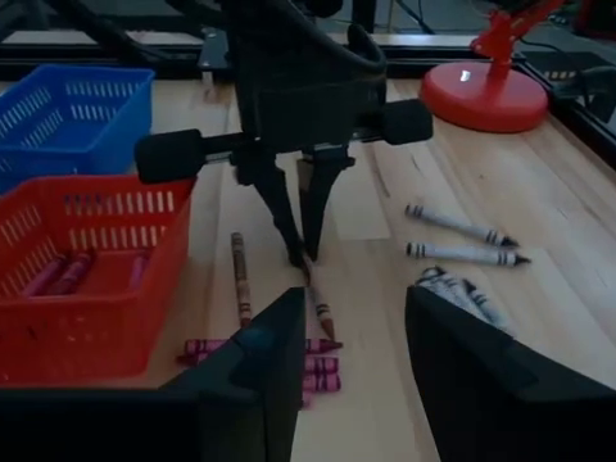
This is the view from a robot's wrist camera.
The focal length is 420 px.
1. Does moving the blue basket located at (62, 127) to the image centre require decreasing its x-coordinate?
no
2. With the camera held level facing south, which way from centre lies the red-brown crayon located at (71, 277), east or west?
east
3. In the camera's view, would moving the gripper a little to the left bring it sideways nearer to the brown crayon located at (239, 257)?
yes
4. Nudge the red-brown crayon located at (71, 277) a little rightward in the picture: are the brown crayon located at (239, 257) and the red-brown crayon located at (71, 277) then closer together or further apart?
closer together
